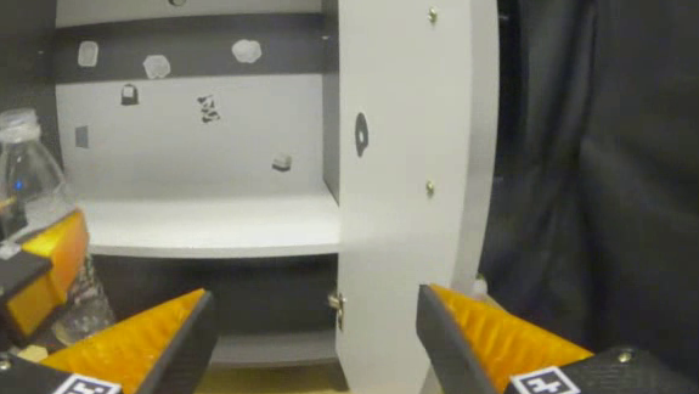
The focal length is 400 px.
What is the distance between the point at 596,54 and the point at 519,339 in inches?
39.33

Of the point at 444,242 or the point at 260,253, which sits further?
the point at 260,253

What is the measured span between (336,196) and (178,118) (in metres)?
0.300

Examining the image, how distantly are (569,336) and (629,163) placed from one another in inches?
22.99

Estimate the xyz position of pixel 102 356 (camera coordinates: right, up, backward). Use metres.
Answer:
(-0.072, -0.060, -0.092)

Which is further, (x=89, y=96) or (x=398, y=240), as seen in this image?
(x=89, y=96)

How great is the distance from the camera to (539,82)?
0.786m

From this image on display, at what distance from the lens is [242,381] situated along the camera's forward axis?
0.576 meters

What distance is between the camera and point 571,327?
3.127 feet

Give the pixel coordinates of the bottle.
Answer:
[33, 186]

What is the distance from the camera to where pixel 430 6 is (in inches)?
6.73

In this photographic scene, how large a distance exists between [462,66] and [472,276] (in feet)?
0.381

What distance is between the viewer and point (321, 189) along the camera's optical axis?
62.2cm

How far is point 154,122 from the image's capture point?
57.4cm

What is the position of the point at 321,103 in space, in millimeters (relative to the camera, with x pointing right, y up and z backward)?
(-46, 175, -628)

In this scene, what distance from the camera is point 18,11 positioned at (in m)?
0.358

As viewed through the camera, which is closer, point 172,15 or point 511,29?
point 172,15

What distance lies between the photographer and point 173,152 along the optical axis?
1.959 feet
